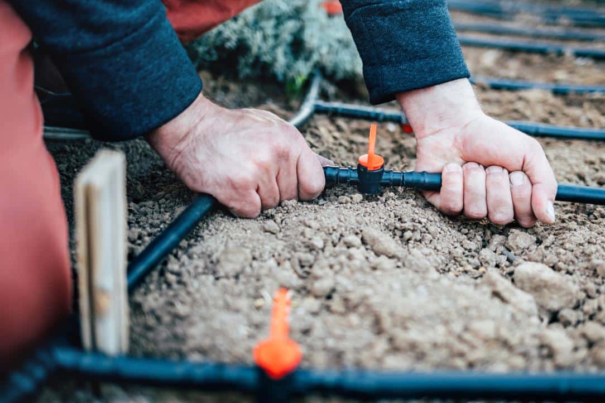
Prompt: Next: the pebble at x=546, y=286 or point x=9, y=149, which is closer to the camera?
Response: Point x=9, y=149.

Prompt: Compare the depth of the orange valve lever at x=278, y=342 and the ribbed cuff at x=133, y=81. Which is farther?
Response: The ribbed cuff.

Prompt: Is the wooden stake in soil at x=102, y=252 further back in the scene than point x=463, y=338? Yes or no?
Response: No.

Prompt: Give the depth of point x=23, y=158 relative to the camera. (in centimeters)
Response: ~67.3 centimeters.

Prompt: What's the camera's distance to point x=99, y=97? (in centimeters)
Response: ~75.9 centimeters.

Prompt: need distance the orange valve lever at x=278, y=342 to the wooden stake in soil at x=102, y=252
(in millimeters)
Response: ~151 millimeters.

